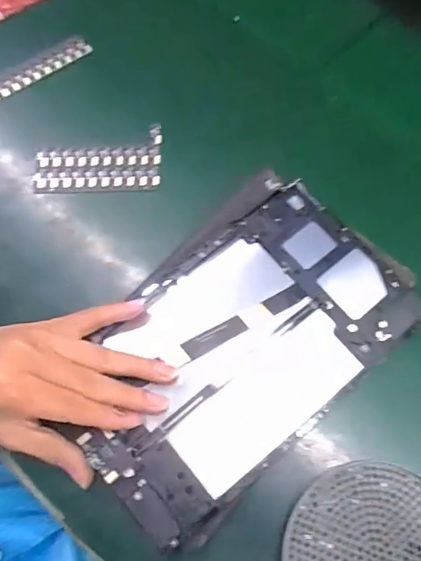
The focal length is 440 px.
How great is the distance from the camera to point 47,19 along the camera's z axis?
489 mm

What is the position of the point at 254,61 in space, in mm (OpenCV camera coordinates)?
(57, -236, 532)

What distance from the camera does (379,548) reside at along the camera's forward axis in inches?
9.62

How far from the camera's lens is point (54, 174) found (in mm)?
396

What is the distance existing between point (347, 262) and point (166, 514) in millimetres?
210

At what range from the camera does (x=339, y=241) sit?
1.066 ft

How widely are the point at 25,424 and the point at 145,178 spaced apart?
20.5 centimetres

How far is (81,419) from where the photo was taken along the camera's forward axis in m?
0.28

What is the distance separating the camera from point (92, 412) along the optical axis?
278mm

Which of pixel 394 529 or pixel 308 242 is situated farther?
pixel 308 242

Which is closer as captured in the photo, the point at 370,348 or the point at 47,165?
the point at 370,348

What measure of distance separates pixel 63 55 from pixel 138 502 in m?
0.38

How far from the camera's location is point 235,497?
26.9 centimetres

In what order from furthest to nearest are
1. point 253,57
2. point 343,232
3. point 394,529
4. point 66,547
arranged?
point 253,57, point 66,547, point 343,232, point 394,529

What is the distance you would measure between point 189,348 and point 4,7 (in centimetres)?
36.1

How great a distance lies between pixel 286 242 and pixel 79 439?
0.640 ft

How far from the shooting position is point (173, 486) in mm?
272

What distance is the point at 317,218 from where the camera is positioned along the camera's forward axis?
1.097 ft

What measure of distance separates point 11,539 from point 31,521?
21mm

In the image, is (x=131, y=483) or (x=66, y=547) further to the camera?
(x=66, y=547)

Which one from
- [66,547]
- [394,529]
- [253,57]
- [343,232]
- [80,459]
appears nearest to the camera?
[394,529]

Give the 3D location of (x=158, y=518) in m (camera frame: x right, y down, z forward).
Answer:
(-0.031, 0.149, 0.265)

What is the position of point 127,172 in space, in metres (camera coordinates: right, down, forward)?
(-0.061, -0.081, 0.388)
